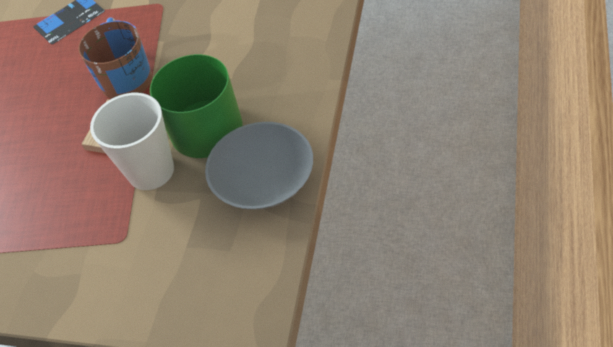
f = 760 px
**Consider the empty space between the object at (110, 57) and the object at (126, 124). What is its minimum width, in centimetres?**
8.3

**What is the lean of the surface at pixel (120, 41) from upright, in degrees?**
3

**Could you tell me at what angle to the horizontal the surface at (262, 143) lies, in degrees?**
42

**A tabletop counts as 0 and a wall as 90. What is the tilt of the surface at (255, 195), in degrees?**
0

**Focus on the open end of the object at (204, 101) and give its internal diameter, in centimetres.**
8.4

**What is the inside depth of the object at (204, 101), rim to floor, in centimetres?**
7.3

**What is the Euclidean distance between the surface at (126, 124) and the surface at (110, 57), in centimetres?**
16.0

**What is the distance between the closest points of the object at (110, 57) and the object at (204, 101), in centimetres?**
6.2

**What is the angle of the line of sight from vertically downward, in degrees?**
38

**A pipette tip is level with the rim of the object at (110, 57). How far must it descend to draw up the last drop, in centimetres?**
6.4

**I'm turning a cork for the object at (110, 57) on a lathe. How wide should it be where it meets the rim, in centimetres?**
7.0

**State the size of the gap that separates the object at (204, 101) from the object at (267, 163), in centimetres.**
0.6

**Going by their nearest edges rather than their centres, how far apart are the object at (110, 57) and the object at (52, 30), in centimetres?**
8.6

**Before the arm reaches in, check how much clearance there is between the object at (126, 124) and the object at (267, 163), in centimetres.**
4.3

